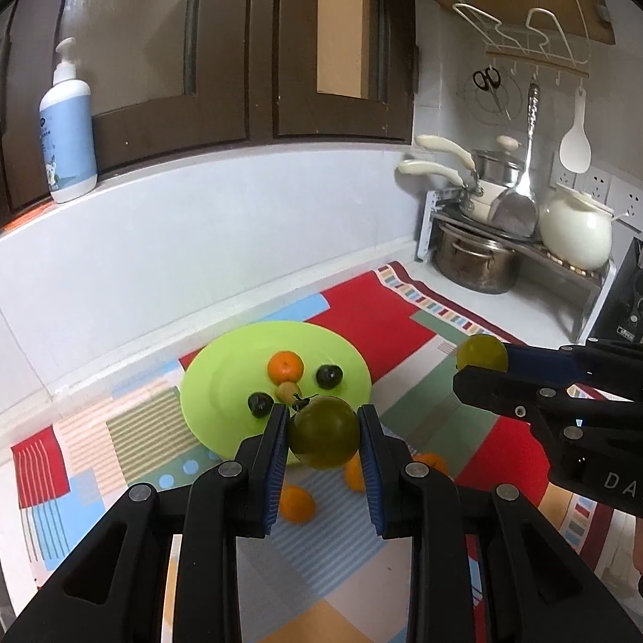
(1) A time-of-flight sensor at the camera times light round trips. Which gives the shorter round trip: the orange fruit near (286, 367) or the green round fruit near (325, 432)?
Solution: the green round fruit
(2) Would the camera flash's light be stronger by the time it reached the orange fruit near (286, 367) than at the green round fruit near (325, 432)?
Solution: no
